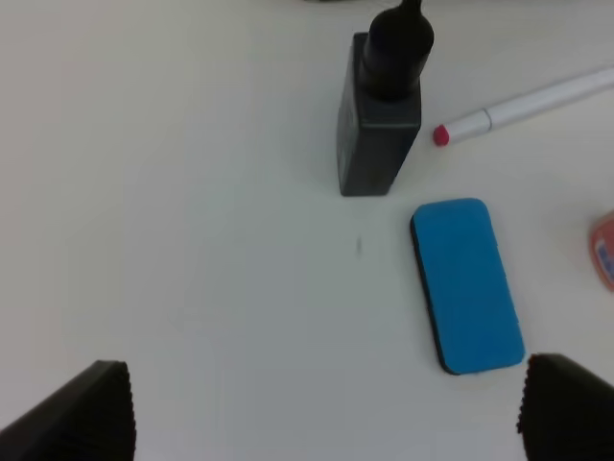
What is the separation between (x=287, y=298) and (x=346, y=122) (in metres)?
0.122

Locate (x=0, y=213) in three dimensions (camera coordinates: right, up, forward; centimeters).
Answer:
(-21.1, 1.4, 39.8)

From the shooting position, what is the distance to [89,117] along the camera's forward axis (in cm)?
42.9

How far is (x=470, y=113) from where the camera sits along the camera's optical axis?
1.472ft

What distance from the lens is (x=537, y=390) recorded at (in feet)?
0.351

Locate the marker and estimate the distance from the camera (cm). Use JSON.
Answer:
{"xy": [537, 101], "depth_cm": 44.9}

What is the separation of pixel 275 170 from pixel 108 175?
0.118 meters

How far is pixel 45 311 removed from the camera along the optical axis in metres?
0.377

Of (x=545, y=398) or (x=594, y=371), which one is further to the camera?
(x=594, y=371)

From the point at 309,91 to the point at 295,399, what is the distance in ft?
0.750

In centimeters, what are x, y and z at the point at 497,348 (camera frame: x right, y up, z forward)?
(11.8, -7.3, 37.4)

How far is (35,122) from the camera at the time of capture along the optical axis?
0.425 metres

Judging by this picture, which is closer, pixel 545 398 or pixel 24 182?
pixel 545 398

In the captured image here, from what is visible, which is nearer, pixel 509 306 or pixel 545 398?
pixel 545 398

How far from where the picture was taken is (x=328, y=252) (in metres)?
0.403

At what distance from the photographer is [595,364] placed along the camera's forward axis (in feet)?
1.271

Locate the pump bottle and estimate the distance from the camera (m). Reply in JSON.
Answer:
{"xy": [380, 143], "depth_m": 0.325}

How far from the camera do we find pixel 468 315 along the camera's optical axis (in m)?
0.379

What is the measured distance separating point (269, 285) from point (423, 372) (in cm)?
11.6

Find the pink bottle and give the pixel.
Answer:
[604,252]
